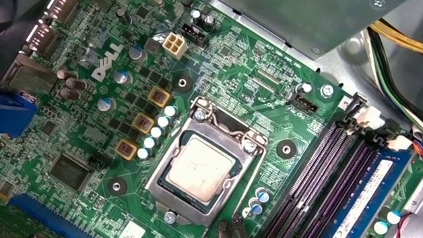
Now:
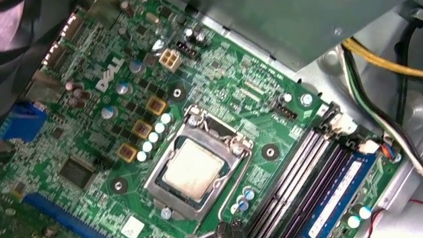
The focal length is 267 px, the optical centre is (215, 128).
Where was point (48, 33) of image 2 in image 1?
[34, 7]
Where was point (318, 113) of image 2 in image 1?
[339, 106]
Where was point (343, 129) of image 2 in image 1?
[369, 123]
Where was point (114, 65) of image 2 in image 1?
[111, 52]
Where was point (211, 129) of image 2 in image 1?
[220, 123]
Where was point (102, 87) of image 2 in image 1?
[99, 77]
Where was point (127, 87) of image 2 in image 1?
[127, 76]
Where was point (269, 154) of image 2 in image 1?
[285, 151]
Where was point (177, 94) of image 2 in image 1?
[182, 84]
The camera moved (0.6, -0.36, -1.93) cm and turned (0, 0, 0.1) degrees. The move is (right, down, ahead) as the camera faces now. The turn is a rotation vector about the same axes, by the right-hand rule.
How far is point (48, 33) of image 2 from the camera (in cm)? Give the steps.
Match in image 1: (34, 7)
Lens distortion: small
Without the rotation = (34, 7) rotated by (0, 0, -0.1) degrees = (34, 7)
Parallax in y = 7 − 33 = -26 px
Pixels from centre = 7 − 128 = -121 px
Depth = (focal length × move down − pixels from centre × move ahead) ÷ parallax = (267 × (-0.36) − (-121) × (-1.93)) ÷ (-26) = (-96.12 − 233.53) ÷ (-26) = -329.65 ÷ (-26) = 12.7 cm
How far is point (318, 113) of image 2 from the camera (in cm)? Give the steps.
Match in image 1: (339, 106)
Lens distortion: small
Without the rotation = (339, 106) rotated by (0, 0, -0.1) degrees = (339, 106)
Parallax in x = 339 − 318 = 21 px
Pixels from centre = 339 − 215 = 124 px
Depth = (focal length × move right − pixels from centre × move ahead) ÷ parallax = (267 × 0.6 − 124 × (-1.93)) ÷ 21 = (160.2 − (-239.32)) ÷ 21 = 399.52 ÷ 21 = 19.0 cm
